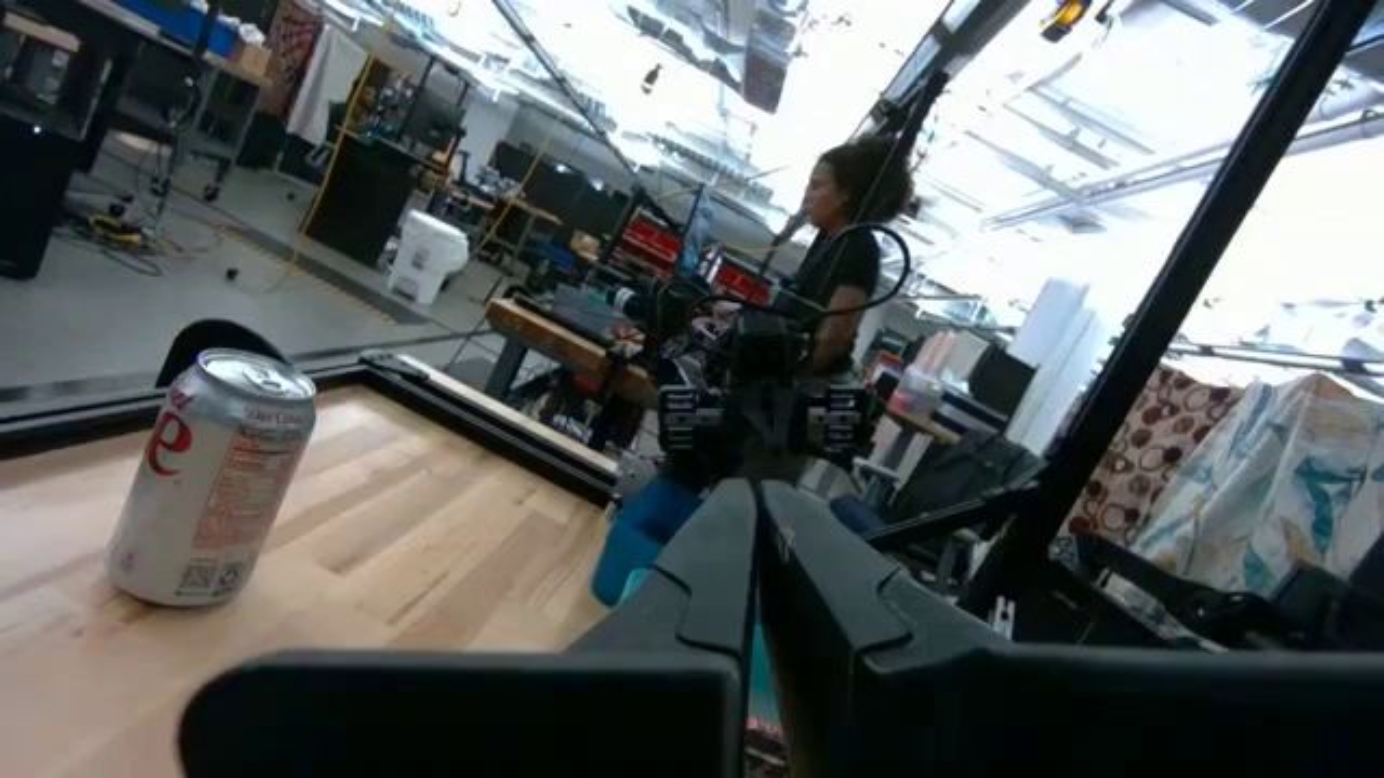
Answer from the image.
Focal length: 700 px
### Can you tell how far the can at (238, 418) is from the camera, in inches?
Estimated at 13.0 inches.

